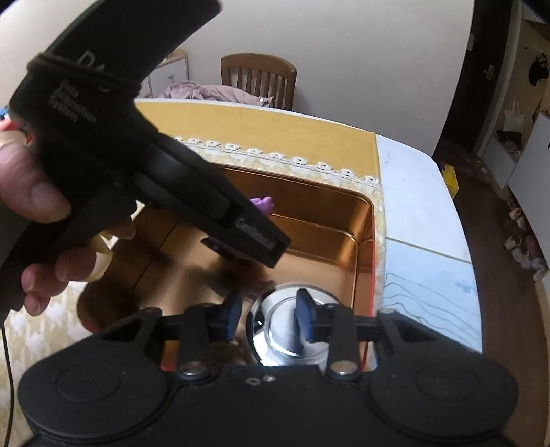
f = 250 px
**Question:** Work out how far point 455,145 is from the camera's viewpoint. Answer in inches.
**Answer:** about 85.5 inches

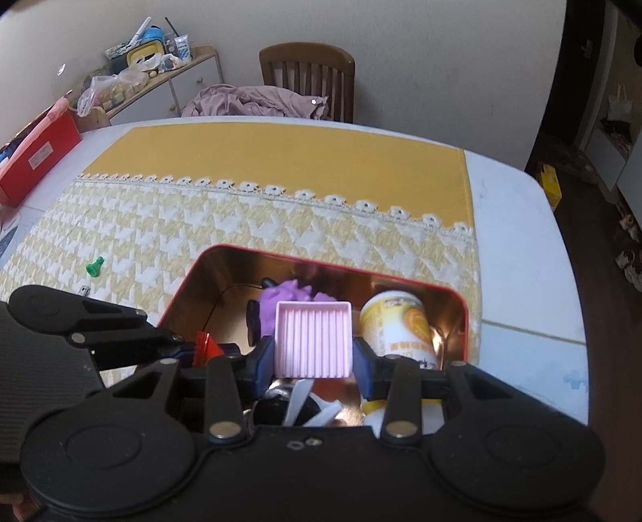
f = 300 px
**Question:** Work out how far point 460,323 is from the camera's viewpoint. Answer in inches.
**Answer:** about 6.5 inches

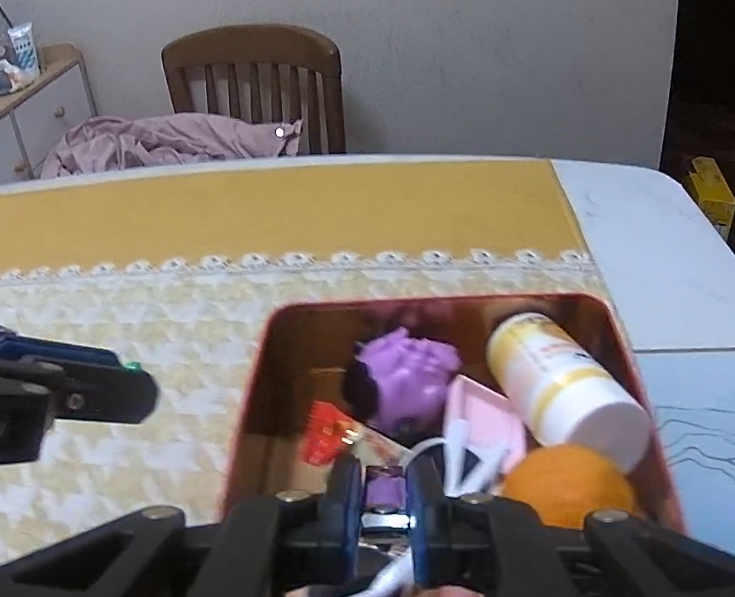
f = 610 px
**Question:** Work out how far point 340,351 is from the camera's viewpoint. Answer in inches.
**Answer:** about 13.7 inches

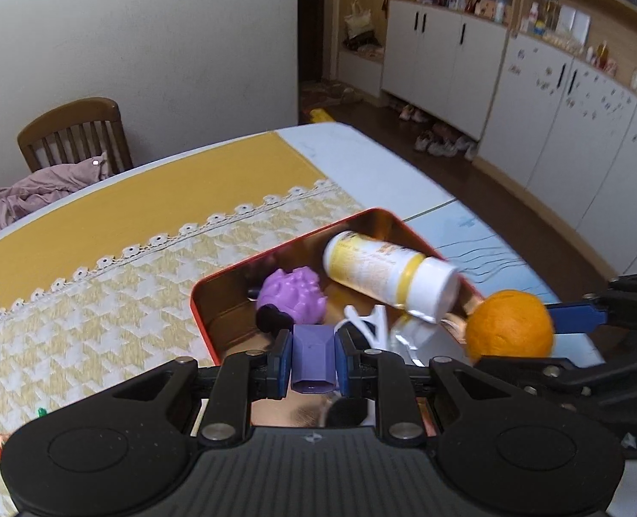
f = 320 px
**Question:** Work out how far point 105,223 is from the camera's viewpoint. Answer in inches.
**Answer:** about 13.5 inches

